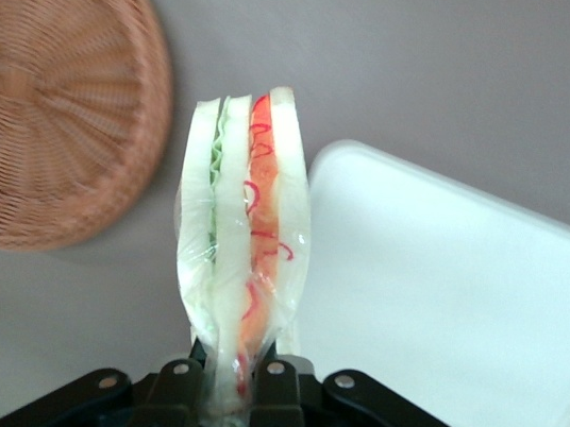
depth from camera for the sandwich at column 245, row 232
0.144 meters.
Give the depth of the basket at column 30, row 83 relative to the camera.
0.368 meters.
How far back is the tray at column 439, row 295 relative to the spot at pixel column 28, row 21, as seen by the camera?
0.079 meters.
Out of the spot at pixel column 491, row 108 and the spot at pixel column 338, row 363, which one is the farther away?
The spot at pixel column 338, row 363.
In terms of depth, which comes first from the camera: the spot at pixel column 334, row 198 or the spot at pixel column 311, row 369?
The spot at pixel column 311, row 369.
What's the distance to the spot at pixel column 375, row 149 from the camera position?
0.398 meters.
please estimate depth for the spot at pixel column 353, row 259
0.424 meters.
